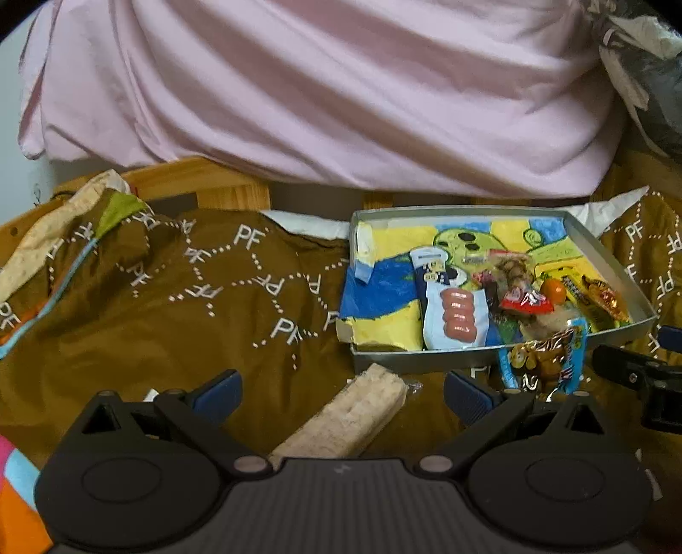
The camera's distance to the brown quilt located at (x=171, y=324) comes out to 24.5 cm.
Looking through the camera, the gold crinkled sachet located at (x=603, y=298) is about 25.9 cm away.
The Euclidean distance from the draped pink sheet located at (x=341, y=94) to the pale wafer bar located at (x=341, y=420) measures 37.3 cm.
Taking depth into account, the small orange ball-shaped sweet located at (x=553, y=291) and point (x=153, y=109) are 61.6 cm apart.
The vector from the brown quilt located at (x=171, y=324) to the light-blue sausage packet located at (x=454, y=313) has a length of 25.7 cm.
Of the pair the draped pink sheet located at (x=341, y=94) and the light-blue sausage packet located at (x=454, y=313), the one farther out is the draped pink sheet.
